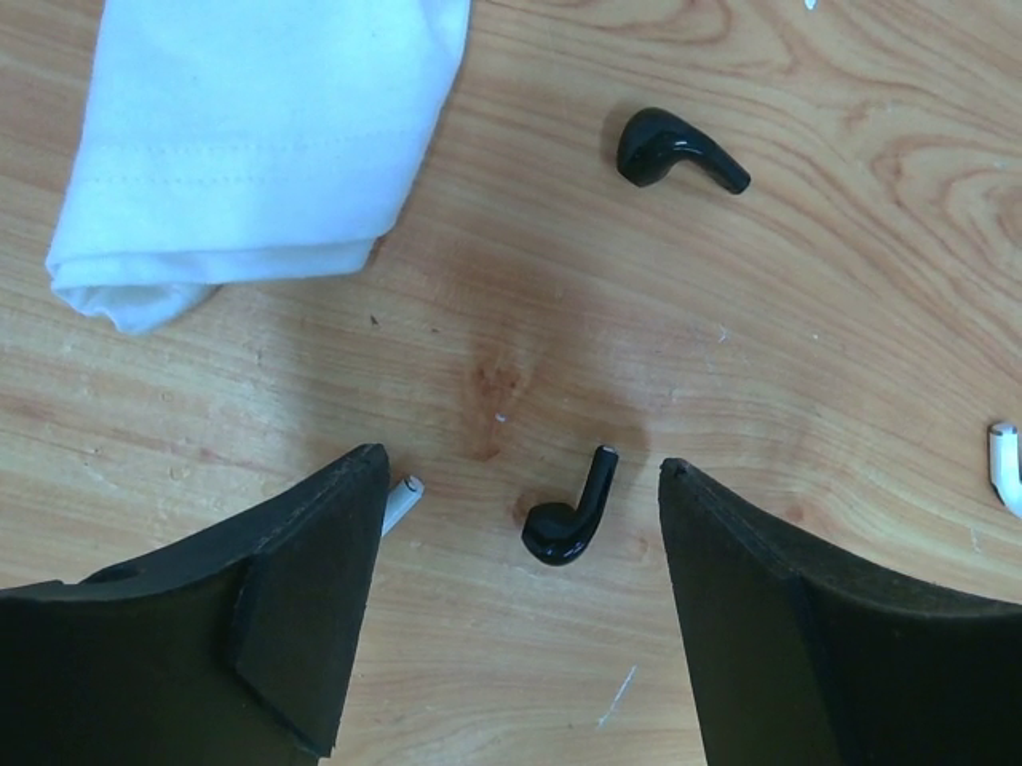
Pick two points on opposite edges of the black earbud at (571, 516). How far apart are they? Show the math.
Actual size ≈ 2.6 cm
Edges: (532, 553), (610, 482)
Size in the image = √((610 - 532)² + (553 - 482)²) = 105 px
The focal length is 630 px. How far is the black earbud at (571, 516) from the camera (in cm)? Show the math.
Distance from the camera = focal length × actual size / size in the image = 630 × 2.6 / 105 = 15.6 cm
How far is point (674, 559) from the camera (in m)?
0.132
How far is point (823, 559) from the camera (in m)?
0.085
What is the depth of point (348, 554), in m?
0.121
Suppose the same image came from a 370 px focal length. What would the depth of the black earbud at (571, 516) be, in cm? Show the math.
Distance from the camera = focal length × actual size / size in the image = 370 × 2.6 / 105 = 9.2 cm
